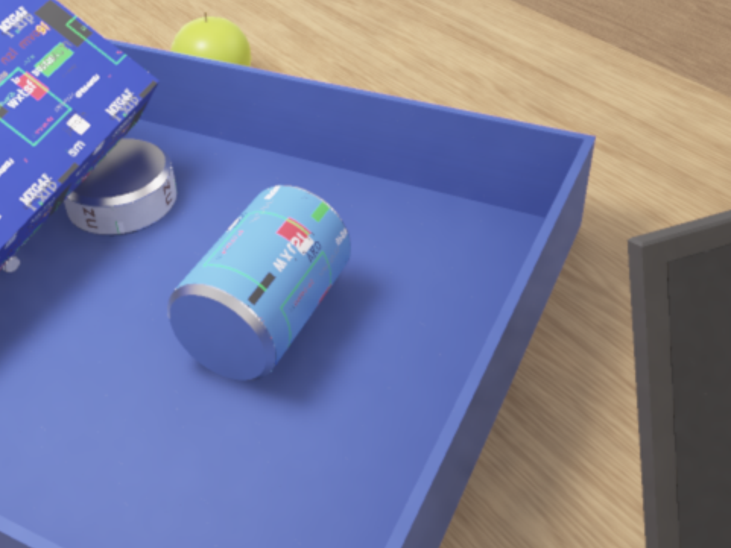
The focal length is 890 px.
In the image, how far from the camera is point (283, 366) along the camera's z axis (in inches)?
21.73

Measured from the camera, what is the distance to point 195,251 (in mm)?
634

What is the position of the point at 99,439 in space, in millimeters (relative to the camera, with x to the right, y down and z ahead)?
(-154, 96, 511)

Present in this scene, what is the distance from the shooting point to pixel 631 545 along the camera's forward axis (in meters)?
0.467

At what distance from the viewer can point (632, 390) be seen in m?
0.540

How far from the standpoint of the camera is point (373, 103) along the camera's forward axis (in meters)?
0.653

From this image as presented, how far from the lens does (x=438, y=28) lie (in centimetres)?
88.4

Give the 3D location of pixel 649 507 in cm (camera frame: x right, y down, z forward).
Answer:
(10.5, 8.7, 35.2)

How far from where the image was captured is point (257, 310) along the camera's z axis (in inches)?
19.62

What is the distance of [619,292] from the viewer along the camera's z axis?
60.2cm

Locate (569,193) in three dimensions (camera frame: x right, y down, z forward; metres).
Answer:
(0.123, -0.050, 0.559)

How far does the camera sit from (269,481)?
490 millimetres
